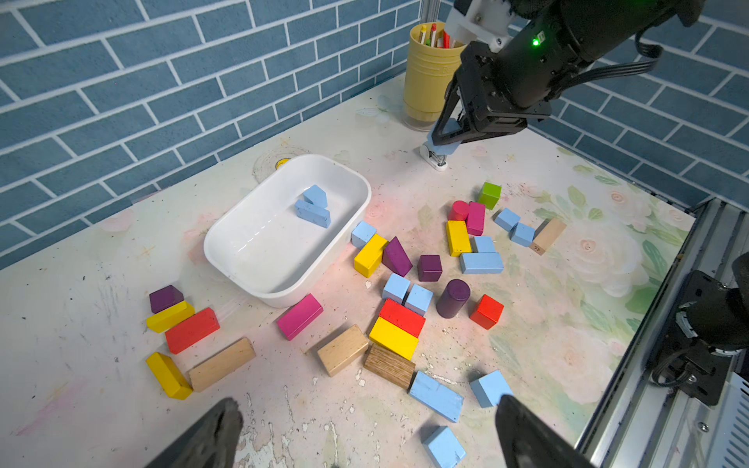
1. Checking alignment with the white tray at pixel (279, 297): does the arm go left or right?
left
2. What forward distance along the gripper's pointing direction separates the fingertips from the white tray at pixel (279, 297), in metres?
0.202
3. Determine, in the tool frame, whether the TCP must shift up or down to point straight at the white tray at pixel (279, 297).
down
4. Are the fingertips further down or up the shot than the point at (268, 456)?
up
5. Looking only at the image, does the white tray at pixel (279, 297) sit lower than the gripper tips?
no
